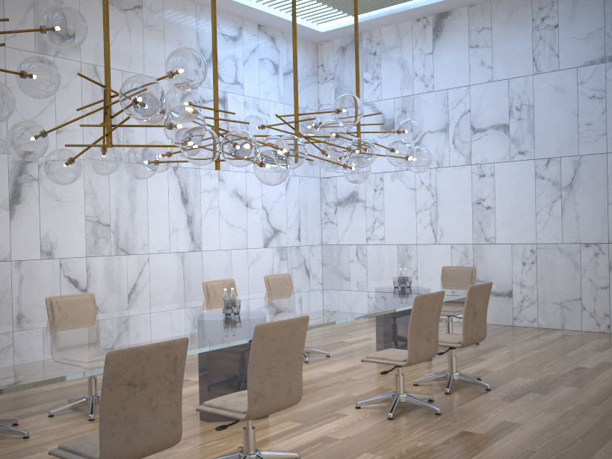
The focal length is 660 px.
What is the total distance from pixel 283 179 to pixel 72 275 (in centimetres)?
439

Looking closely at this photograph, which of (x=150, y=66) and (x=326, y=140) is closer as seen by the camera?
(x=326, y=140)

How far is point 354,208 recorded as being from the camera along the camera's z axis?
11908 mm

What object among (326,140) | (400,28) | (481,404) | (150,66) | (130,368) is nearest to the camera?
(130,368)

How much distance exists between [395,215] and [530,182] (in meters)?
2.37

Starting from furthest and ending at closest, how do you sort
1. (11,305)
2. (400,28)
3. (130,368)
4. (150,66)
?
1. (400,28)
2. (150,66)
3. (11,305)
4. (130,368)

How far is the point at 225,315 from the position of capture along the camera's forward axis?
5464mm

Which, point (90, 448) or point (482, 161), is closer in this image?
point (90, 448)

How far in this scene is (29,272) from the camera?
7865mm

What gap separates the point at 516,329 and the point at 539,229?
4.98ft

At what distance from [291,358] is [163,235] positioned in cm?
576

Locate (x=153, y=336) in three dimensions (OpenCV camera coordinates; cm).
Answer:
(-103, 72, 446)

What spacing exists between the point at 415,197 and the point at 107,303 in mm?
5296

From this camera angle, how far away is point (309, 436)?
4874 mm

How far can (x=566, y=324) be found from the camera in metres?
9.63

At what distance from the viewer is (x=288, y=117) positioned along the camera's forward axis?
11.7m

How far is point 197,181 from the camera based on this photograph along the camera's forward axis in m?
10.00

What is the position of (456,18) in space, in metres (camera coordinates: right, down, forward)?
(2.40, -3.36, 10.64)

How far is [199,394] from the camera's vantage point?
5.36 metres

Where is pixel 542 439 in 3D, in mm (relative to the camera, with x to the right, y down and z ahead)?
(1680, 1493, 4706)

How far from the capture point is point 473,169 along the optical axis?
10.5 m

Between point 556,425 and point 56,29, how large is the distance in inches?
177
